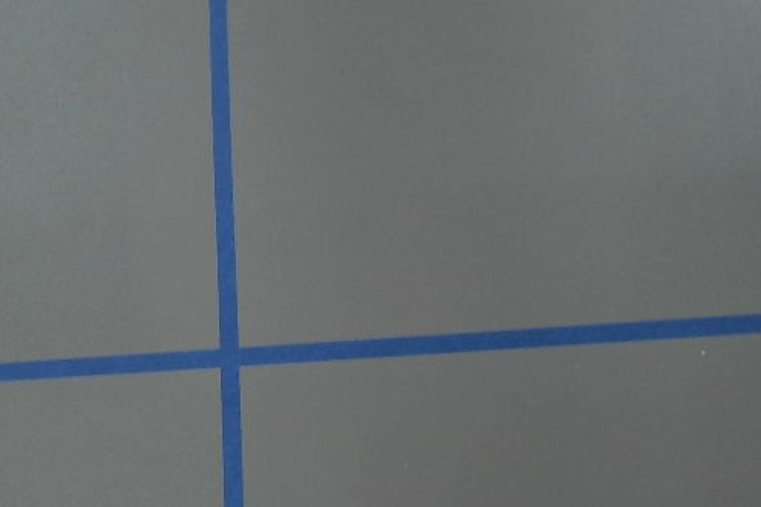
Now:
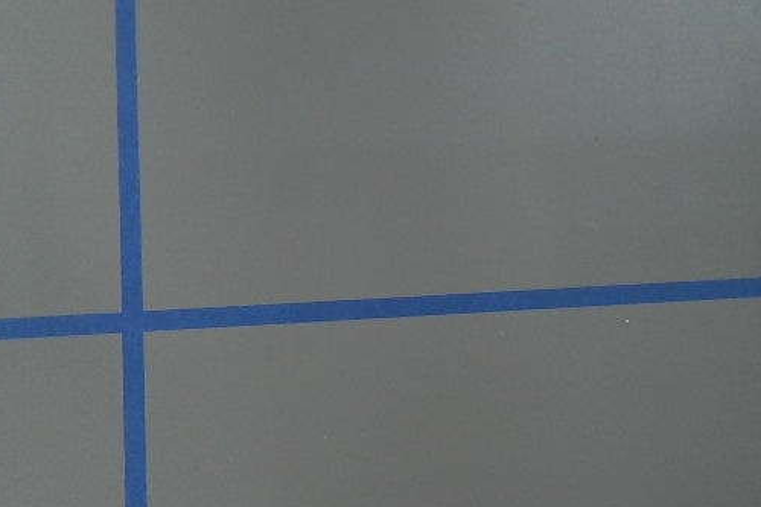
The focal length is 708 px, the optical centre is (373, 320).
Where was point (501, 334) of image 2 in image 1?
[574, 367]
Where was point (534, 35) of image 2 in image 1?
[603, 79]
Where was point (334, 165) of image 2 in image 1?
[412, 209]
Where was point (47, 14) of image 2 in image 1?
[153, 80]
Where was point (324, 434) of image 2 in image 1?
[406, 462]
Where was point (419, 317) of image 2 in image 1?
[494, 351]
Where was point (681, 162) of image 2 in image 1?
[752, 196]
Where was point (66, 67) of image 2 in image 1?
[169, 127]
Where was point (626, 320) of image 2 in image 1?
[699, 352]
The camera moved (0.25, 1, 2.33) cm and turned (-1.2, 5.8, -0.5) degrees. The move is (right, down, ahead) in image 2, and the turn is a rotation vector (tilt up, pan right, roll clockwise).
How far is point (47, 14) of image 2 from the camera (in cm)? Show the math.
Same point in image 1: (153, 80)
Lens distortion: small
Without the rotation = (153, 80) rotated by (1.2, -5.8, 0.5) degrees = (72, 52)
Disparity in y = 52 - 14 = 38 px
Pixels from centre = 52 - 320 = -268 px
Depth = (focal length * move down - pixels from centre * move ahead) / disparity = (708 * 1 - (-268) * 2.33) / 38 = (708 - (-624.44)) / 38 = 1332.44 / 38 = 35.1 cm
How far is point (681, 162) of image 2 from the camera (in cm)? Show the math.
Same point in image 1: (752, 196)
Lens distortion: small
Without the rotation = (752, 196) rotated by (1.2, -5.8, 0.5) degrees = (667, 190)
Disparity in y = 190 - 162 = 28 px
Pixels from centre = 190 - 320 = -130 px
Depth = (focal length * move down - pixels from centre * move ahead) / disparity = (708 * 1 - (-130) * 2.33) / 28 = (708 - (-302.9)) / 28 = 1010.9 / 28 = 36.1 cm
